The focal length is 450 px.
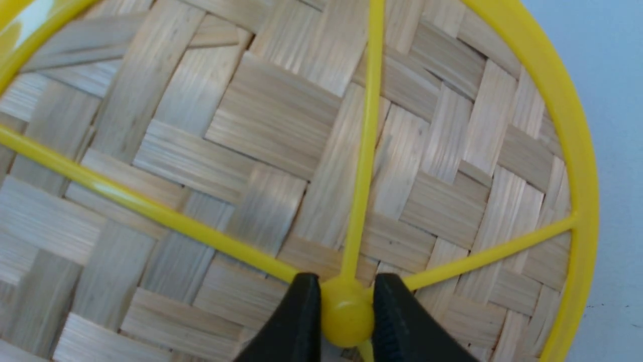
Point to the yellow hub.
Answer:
[346,317]

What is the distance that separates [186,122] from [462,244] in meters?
0.09

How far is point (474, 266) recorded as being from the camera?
142 millimetres

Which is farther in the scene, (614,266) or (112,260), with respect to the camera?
(614,266)

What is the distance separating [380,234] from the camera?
0.14 m

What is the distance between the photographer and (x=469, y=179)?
0.469ft

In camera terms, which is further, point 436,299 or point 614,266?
point 614,266

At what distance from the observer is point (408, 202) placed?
5.41 inches

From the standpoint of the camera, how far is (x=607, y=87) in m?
0.22

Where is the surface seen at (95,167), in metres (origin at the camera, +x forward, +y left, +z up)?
(0.121, 0.062, 0.006)

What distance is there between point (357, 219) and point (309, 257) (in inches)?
0.69

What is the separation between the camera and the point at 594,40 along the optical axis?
8.91 inches

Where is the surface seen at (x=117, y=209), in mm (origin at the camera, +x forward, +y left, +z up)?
(123, 57, -5)

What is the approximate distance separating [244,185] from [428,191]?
0.180 ft

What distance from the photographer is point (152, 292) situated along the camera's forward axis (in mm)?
125

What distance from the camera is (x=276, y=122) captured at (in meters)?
0.13

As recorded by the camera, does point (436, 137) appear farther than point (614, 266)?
No

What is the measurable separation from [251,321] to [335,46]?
8.1cm
